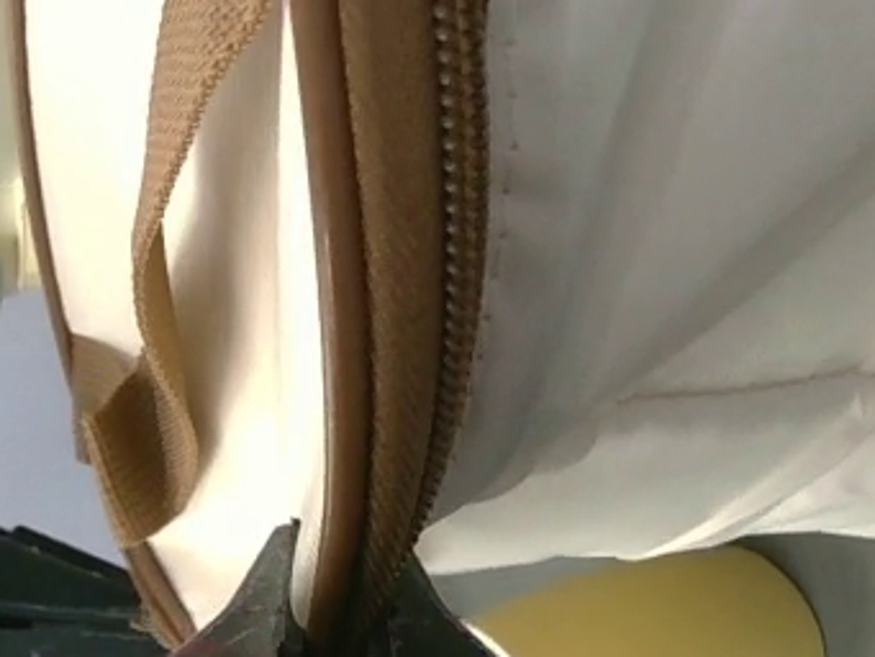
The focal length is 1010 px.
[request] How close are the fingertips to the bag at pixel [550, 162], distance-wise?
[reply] Roughly 2.6 inches.
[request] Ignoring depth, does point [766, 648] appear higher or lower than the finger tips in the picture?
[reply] Lower.
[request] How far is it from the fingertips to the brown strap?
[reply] Roughly 2.6 inches.
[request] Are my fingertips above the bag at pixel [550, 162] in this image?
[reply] No.
